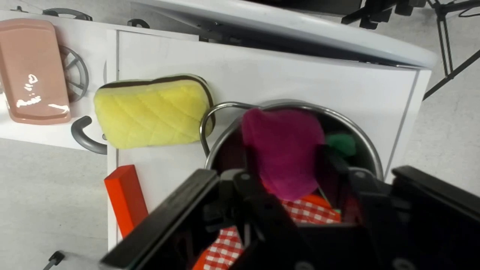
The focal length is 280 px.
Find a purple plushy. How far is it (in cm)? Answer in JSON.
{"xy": [283, 137], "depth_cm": 16.1}
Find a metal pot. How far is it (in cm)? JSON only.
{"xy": [374, 155], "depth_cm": 17.4}
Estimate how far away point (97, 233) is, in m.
1.30
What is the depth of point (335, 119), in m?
0.18
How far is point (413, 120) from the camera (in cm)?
21.7
